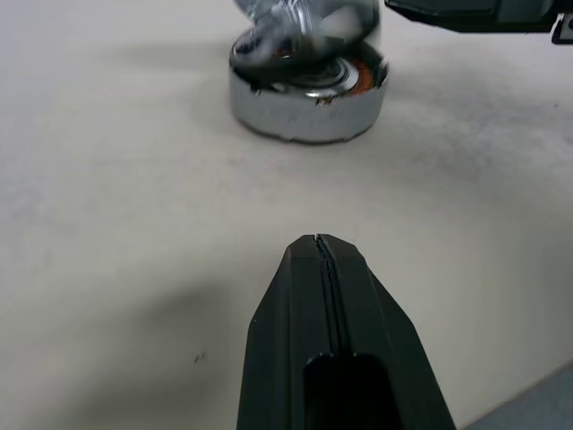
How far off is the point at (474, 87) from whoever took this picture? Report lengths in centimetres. 24.9 centimetres.
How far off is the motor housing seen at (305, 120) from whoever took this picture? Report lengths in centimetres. 18.2 centimetres.
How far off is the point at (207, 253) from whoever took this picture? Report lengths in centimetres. 14.2 centimetres.
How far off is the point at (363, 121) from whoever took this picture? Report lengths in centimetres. 19.3 centimetres.
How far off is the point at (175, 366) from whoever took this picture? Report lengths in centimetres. 11.1 centimetres.
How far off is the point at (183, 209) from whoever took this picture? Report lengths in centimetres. 15.9 centimetres.
